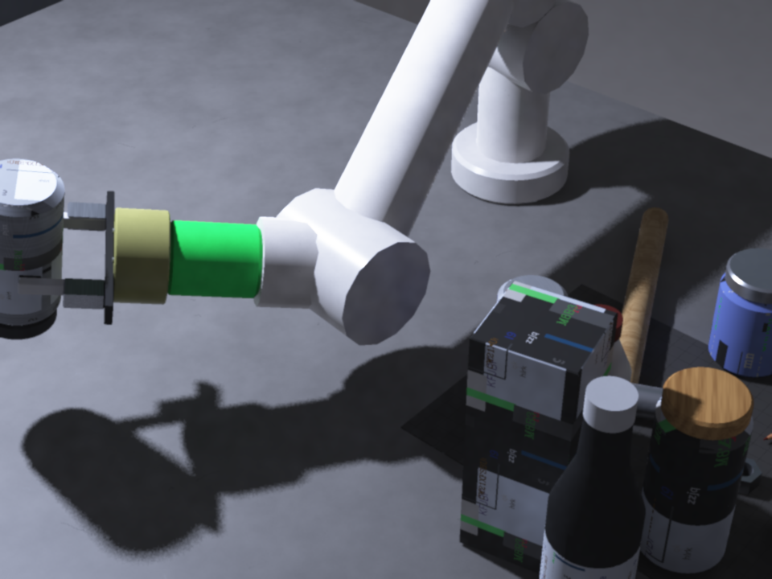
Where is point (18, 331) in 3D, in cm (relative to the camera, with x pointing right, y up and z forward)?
(-27.9, -3.2, 101.7)

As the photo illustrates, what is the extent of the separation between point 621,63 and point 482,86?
1757 mm

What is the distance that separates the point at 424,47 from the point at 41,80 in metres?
0.597

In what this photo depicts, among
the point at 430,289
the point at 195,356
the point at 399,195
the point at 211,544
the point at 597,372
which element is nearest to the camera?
the point at 597,372

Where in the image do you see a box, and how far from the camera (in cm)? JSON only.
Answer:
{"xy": [526, 414], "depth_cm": 87.5}

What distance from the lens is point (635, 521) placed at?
806 mm

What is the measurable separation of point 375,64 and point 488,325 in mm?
760

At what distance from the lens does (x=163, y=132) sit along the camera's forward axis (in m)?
1.448

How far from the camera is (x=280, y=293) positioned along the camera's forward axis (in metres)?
1.024

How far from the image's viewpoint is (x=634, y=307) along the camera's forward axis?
116.1 centimetres

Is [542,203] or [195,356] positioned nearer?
[195,356]

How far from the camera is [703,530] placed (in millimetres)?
923

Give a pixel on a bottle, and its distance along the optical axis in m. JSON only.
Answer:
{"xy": [597, 494], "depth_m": 0.791}

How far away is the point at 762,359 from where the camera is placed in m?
1.107

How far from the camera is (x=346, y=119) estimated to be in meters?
1.470

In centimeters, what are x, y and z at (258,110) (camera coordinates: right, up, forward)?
(-14.2, 19.9, 148.6)

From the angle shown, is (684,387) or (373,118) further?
(373,118)

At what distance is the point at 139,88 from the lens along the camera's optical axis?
152.6 cm

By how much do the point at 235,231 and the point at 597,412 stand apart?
0.369m
